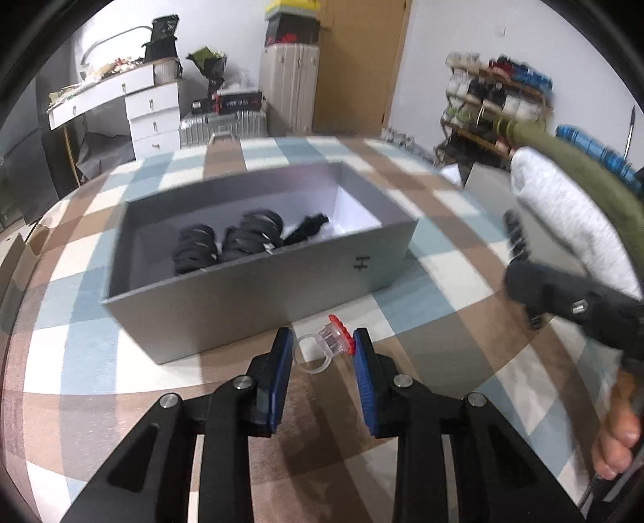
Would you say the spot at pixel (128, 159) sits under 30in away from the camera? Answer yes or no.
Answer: No.
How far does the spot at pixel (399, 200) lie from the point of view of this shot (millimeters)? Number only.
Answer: 297
